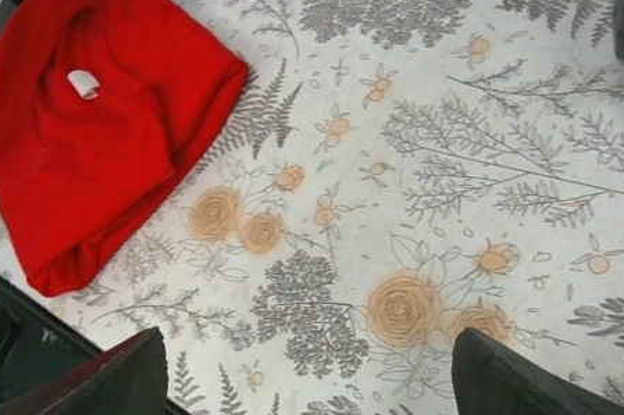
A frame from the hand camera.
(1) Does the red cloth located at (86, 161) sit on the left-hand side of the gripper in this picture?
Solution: yes
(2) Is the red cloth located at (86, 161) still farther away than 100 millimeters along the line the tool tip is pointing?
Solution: yes
